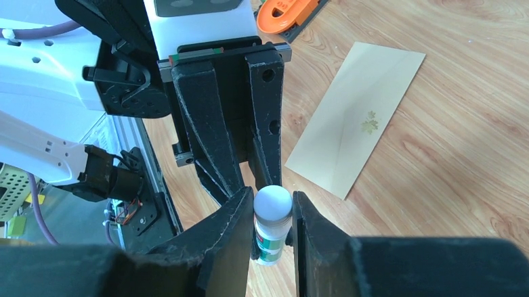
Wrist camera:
The small translucent white cap seen at (x=271, y=201) is located 0.8 cm from the end effector's fingertips.
